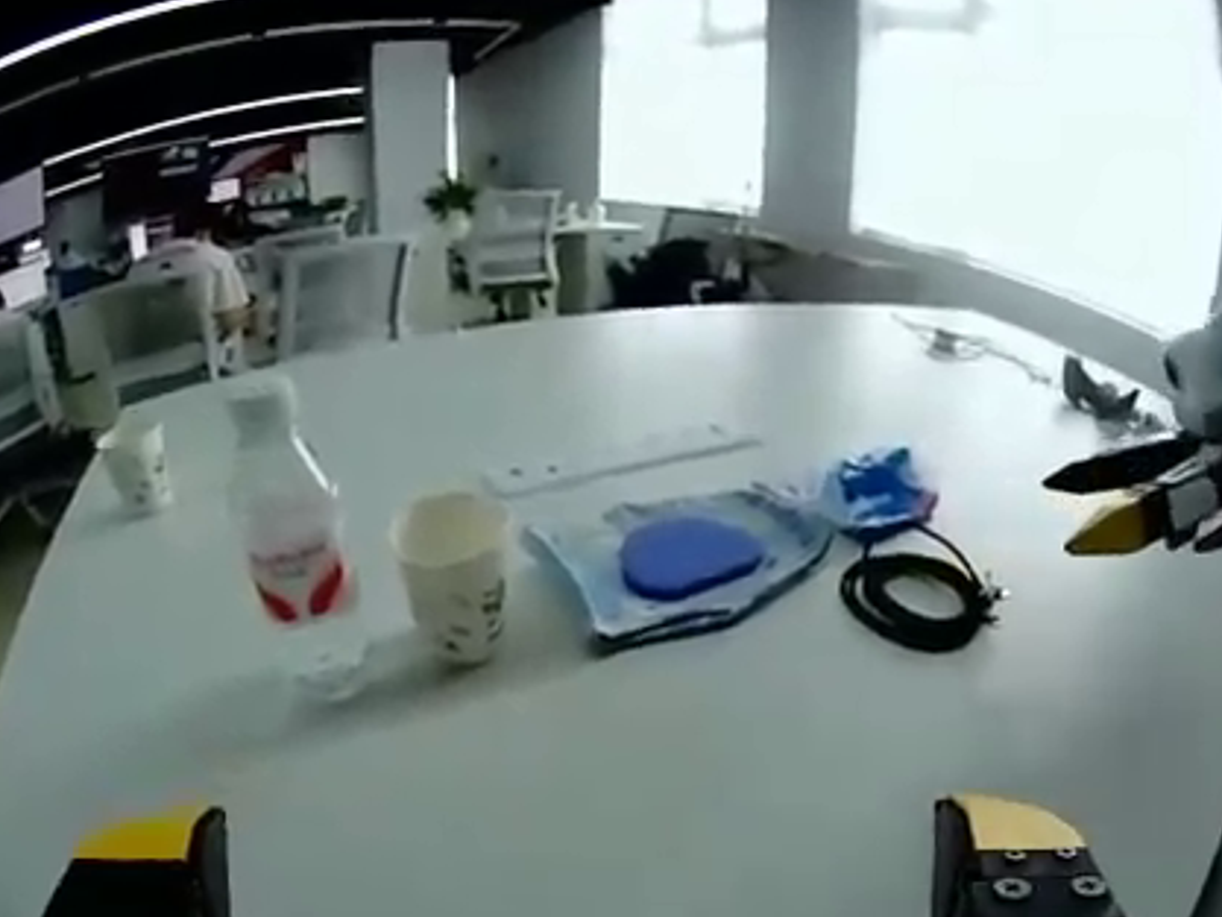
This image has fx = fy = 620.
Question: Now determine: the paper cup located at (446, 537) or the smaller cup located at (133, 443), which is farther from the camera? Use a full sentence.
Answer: For the paper cup located at (446, 537) versus the smaller cup located at (133, 443), the deeper object is the smaller cup.

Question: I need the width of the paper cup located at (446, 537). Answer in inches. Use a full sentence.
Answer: The span of the paper cup located at (446, 537) from edge to edge is 2.1 in.

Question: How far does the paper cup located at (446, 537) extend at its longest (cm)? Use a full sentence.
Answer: The length of the paper cup located at (446, 537) is about 9.7 cm.

